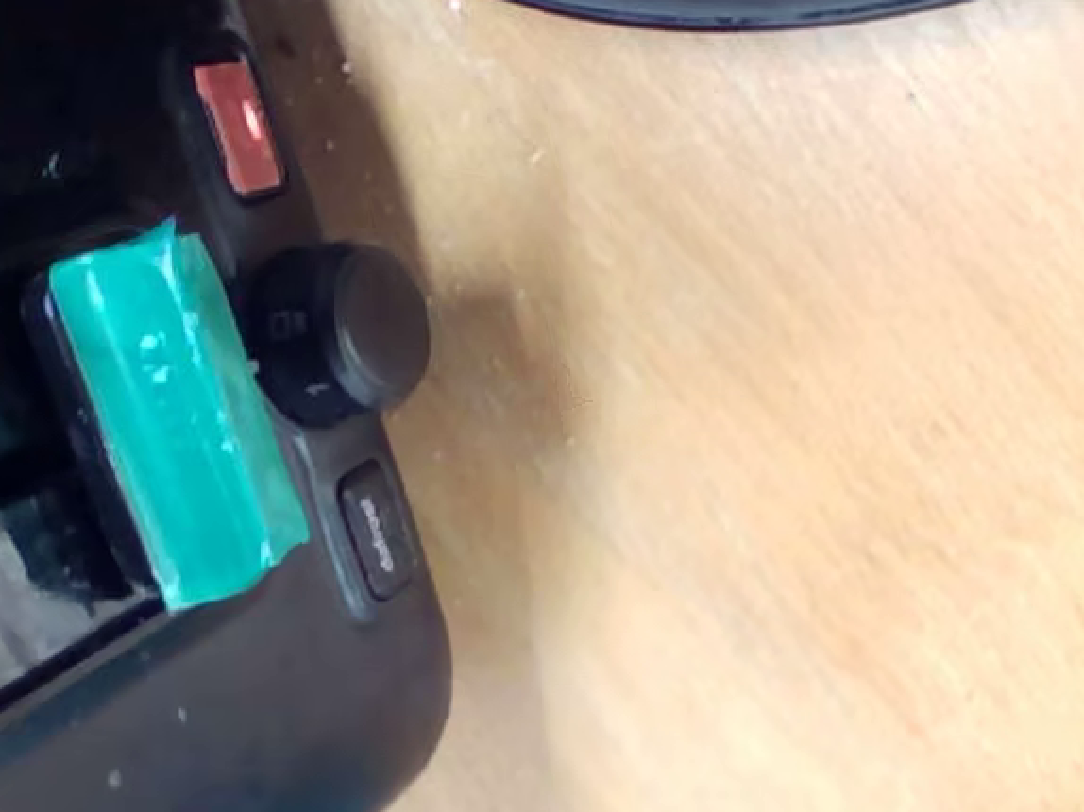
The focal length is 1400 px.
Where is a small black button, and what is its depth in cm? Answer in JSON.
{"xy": [382, 533], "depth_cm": 31.3}
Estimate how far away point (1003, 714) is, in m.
0.299
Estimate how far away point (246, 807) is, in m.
0.279
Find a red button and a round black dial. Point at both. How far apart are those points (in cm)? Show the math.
Red button: pixel (242, 125), depth ≈ 28.3 cm
Round black dial: pixel (342, 333), depth ≈ 27.5 cm
Offset in the image plane ≈ 4.7 cm
Depth offset = 28.3 - 27.5 = 0.8 cm
Total distance = √(offset in the image plane² + depth offset²) = √(4.7² + 0.8²) = 4.8 cm
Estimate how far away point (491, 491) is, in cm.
34.8
